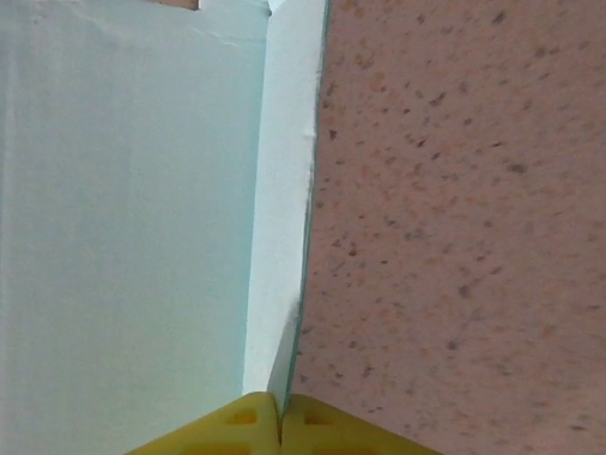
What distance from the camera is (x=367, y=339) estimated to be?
0.444 feet

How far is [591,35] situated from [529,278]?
0.284 feet

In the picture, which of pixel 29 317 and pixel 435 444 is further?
pixel 435 444

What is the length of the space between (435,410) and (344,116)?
0.311 feet

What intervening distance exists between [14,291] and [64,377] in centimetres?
2.3

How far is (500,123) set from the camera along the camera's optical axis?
0.501 ft

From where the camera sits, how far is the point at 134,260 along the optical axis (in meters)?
0.108

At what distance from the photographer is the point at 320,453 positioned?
70 millimetres

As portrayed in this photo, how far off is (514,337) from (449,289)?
0.034 metres

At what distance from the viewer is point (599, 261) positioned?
178 mm

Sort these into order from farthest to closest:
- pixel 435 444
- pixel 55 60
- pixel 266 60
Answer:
1. pixel 435 444
2. pixel 266 60
3. pixel 55 60

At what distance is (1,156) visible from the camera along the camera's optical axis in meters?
0.094

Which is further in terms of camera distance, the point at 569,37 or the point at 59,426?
the point at 569,37

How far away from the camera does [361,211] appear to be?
0.433 ft

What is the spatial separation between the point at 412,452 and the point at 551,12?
6.00 inches

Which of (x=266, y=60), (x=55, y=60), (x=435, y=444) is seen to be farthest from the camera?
(x=435, y=444)

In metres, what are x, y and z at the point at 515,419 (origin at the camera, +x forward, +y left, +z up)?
(0.164, -0.074, -0.067)

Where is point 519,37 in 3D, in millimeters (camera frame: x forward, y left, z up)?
(154, -68, 60)

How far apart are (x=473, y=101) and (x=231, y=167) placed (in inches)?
3.13

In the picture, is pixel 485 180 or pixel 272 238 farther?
pixel 485 180

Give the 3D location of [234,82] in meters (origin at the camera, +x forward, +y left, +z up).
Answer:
(0.116, 0.017, 0.036)

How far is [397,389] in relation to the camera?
0.463ft

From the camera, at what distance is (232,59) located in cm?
11.5
